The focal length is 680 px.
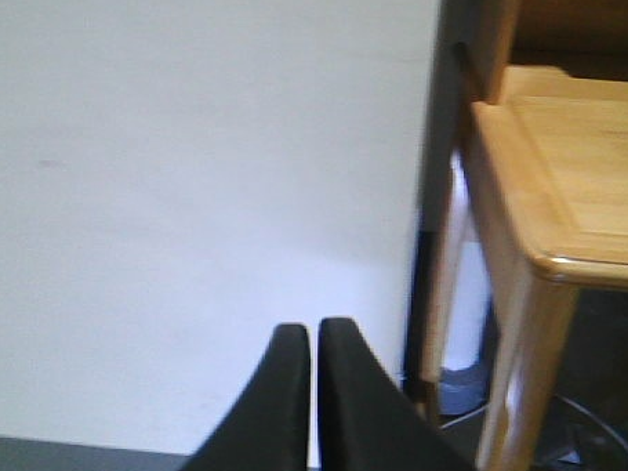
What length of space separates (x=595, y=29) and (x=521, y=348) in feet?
1.797

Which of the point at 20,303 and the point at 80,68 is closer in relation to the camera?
the point at 80,68

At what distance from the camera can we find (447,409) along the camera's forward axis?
4.456 feet

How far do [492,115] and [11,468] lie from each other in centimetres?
85.1

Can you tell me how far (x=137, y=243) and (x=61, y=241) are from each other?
0.092m

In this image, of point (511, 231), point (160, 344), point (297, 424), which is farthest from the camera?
point (160, 344)

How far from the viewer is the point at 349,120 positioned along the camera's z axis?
2.338 feet

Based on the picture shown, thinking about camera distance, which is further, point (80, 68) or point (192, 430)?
point (192, 430)

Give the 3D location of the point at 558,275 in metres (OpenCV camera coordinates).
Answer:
(0.183, 0.030, 0.518)

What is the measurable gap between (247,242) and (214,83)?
0.192 meters

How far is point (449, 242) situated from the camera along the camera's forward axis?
1.043m

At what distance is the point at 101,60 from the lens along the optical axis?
0.707 meters

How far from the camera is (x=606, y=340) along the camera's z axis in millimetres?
1613

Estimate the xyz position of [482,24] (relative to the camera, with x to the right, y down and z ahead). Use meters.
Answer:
(0.186, -0.234, 0.749)

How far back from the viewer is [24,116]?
746mm

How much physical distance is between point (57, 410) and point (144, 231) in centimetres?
32.6

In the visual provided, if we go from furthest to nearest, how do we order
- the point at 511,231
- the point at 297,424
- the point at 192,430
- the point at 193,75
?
the point at 192,430, the point at 193,75, the point at 511,231, the point at 297,424

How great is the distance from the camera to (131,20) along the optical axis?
2.233 ft

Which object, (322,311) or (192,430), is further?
(192,430)

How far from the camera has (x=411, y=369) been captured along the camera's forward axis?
4.162 ft

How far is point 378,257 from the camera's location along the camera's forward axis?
0.896 m

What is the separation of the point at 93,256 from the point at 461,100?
493 mm

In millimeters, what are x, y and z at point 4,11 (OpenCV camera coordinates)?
(-312, -226, 683)
